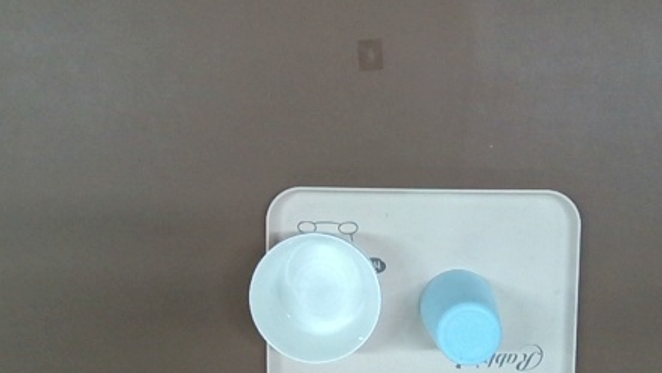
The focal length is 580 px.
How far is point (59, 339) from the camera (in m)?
0.590
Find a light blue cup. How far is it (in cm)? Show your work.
Position in the image: (458, 307)
Edge pixels: (428, 328), (496, 306)
Size in the image = √((496 − 428)² + (328 − 306)²) = 71 px
Real size ≈ 6.2 cm
Depth = focal length × real size ÷ size in the image = 580 × 6.2 ÷ 71 = 50.6 cm
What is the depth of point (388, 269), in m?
0.576
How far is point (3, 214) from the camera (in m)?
0.583
